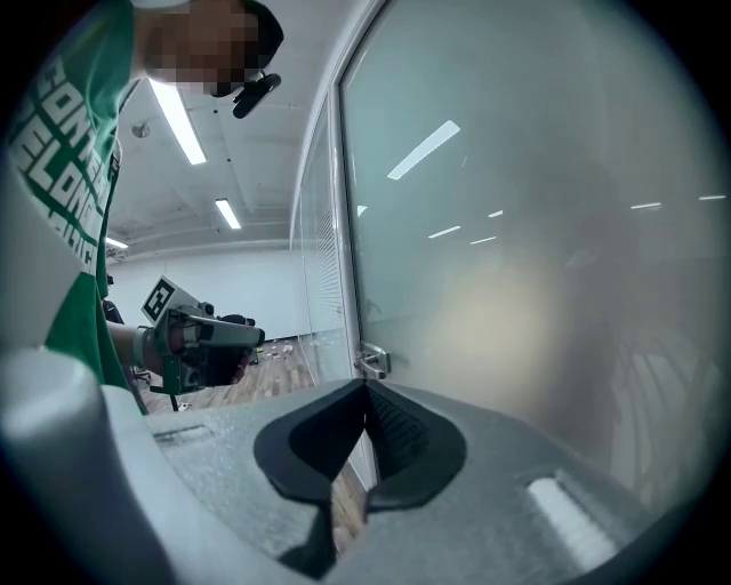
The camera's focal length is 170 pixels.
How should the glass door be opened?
Gently, by its metal handle
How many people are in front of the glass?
One
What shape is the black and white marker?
Square
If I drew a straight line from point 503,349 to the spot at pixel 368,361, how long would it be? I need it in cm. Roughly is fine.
approximately 37cm
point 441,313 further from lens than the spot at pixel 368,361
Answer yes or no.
no
